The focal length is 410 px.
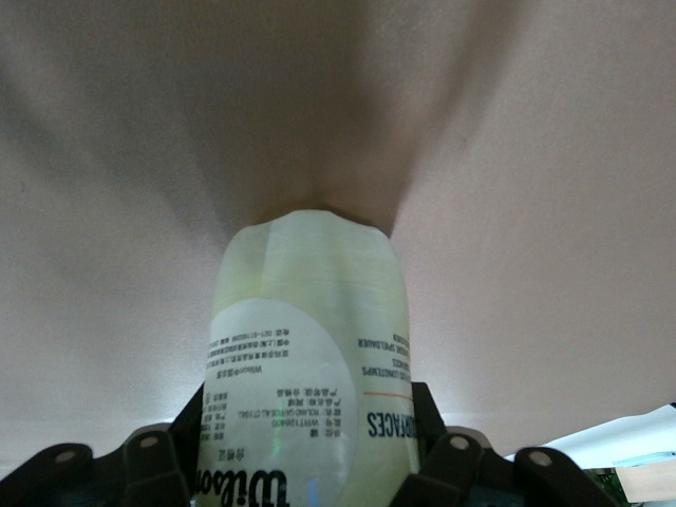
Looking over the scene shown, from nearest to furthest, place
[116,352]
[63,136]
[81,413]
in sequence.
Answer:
[63,136], [116,352], [81,413]

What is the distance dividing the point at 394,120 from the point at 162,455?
0.364 ft

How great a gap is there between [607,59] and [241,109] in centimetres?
10.0

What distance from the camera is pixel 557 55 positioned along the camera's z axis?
106 mm

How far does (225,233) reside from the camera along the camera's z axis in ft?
0.520

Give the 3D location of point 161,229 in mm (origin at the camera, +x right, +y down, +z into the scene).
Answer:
(-68, -11, 153)

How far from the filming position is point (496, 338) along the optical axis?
26.8 cm

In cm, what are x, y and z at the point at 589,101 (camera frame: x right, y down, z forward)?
(7.3, -4.6, 11.9)

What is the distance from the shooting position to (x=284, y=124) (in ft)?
0.388

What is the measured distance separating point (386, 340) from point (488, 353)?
0.632ft

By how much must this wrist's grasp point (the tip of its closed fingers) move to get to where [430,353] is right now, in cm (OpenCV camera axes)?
(7.2, 0.3, 11.8)

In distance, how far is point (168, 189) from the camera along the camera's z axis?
13.6 cm

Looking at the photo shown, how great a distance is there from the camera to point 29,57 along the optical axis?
9.8 cm

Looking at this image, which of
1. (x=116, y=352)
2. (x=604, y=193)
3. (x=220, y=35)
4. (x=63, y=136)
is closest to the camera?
(x=220, y=35)

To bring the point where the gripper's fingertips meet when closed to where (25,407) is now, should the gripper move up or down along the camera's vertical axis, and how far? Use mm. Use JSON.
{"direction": "down", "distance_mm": 57}

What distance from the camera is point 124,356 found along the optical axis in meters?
0.251

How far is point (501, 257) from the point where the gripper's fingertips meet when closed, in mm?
106

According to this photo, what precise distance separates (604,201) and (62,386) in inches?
13.68

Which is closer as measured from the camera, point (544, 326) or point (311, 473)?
point (311, 473)

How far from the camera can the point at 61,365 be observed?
25.8 cm

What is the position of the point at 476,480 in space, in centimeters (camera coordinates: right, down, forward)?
(3.4, 5.5, 10.1)

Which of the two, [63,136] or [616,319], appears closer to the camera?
[63,136]

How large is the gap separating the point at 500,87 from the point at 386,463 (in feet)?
0.353

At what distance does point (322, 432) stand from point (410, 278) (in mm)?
104

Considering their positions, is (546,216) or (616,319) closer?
(546,216)

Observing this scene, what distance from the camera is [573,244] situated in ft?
0.593

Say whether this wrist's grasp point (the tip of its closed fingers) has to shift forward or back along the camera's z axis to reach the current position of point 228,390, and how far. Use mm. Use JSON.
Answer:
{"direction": "back", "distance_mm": 49}
